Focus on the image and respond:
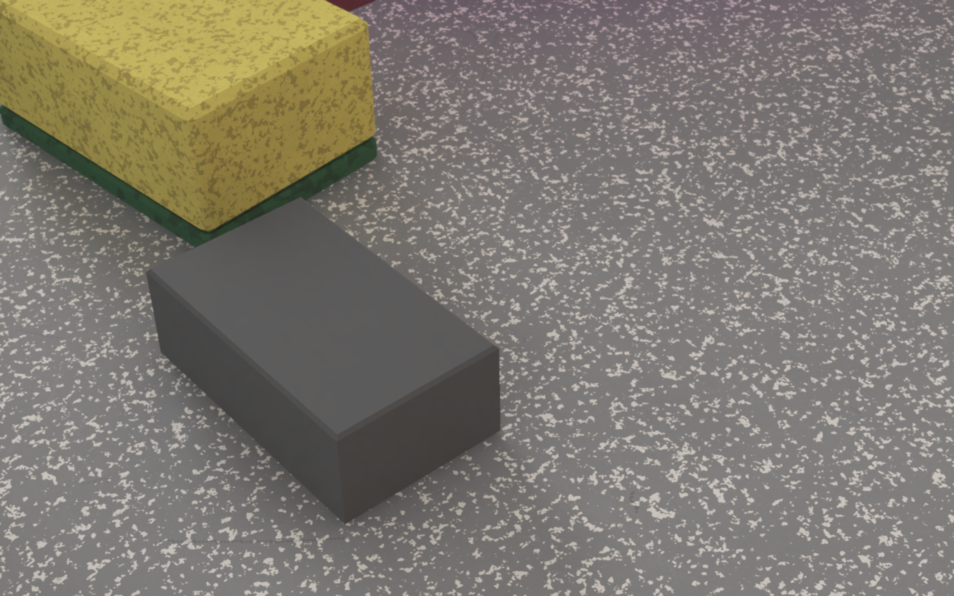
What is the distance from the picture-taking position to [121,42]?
1.302 ft

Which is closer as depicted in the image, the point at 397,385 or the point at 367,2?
the point at 397,385

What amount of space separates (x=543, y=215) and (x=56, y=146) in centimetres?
12.4

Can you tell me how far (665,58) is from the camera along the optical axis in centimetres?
46.2

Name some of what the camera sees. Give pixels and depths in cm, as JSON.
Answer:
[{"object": "sponge", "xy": [192, 100], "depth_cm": 37.7}]

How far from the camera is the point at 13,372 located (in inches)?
14.53

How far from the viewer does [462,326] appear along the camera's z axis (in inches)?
13.41

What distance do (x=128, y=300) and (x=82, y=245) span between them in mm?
25

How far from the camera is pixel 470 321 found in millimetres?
379

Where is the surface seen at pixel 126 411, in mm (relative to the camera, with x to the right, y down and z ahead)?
(-74, 24, 359)

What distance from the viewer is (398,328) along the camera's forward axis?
0.34 meters

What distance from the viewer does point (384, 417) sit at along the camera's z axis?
323 millimetres

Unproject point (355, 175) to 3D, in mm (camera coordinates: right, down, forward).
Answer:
(-30, -30, 423)

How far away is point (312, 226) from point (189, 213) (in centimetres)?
4.1

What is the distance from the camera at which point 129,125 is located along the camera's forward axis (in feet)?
1.29

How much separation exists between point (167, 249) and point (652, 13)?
16.2 cm

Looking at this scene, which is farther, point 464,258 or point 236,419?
point 464,258

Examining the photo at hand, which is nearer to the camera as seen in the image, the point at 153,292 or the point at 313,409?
the point at 313,409
